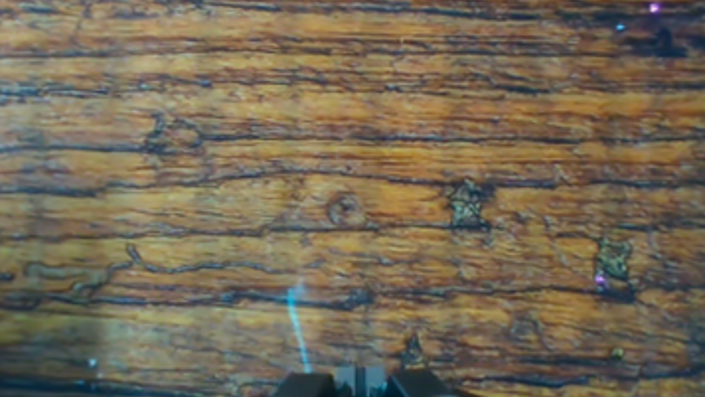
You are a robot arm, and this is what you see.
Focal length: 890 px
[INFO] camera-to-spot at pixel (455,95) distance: 433 mm
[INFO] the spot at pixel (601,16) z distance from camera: 431 mm
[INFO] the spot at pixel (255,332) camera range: 438 mm
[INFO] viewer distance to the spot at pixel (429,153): 434 mm
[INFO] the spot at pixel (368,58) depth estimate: 432 mm
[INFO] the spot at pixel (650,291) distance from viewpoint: 439 mm
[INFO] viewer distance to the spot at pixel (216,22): 430 mm
